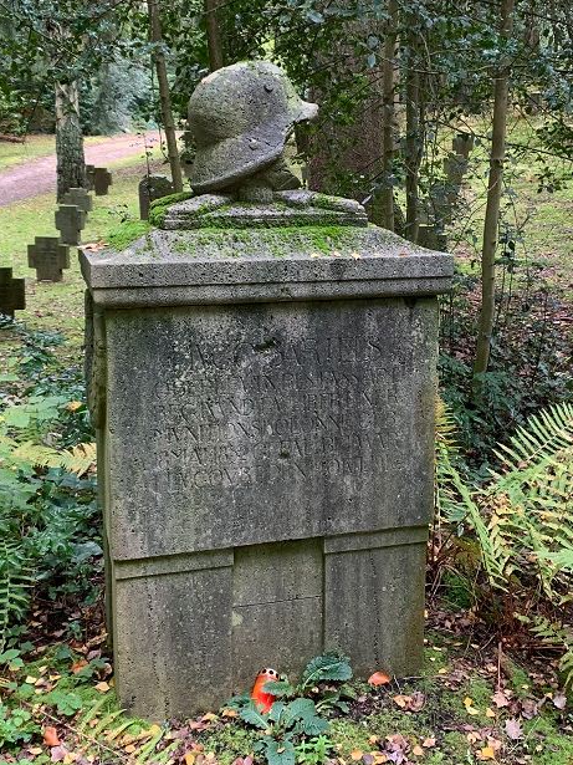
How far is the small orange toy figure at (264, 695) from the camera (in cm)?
368.9
